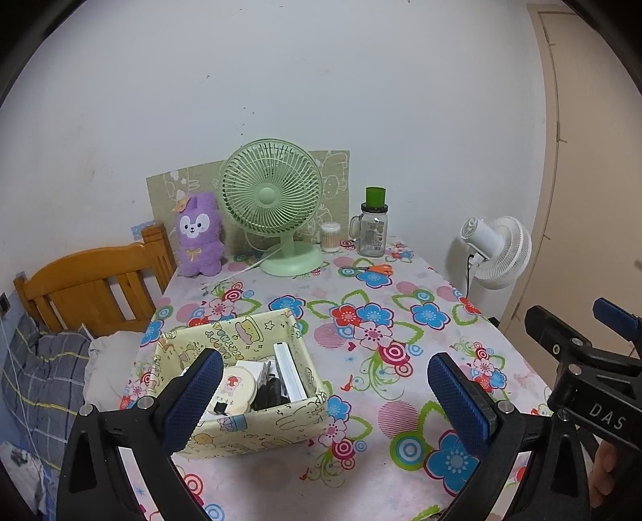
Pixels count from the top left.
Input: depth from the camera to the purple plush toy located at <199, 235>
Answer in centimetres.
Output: 57.0 centimetres.
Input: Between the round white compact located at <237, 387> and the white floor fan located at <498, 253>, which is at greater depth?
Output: The white floor fan.
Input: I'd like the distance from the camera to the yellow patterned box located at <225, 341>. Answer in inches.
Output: 12.7 inches.
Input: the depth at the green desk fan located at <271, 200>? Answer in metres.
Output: 0.461 metres.
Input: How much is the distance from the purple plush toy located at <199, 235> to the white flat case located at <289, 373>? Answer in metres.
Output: 0.452 metres.
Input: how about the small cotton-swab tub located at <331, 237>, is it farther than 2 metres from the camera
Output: No.
